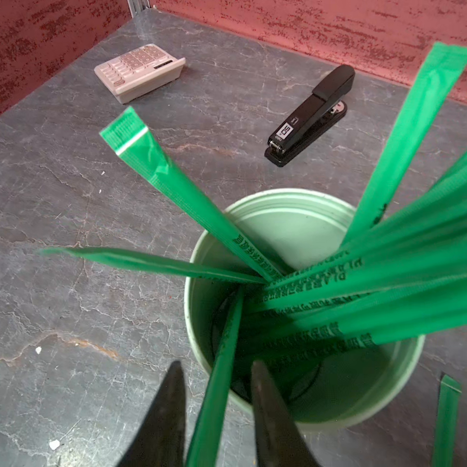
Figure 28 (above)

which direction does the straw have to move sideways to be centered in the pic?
right
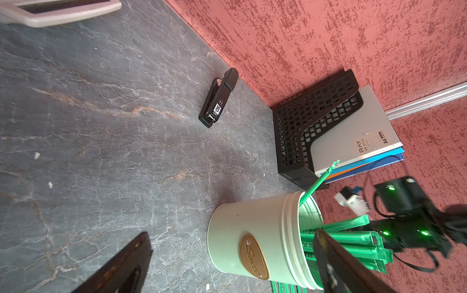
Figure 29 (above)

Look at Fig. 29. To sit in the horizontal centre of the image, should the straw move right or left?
left
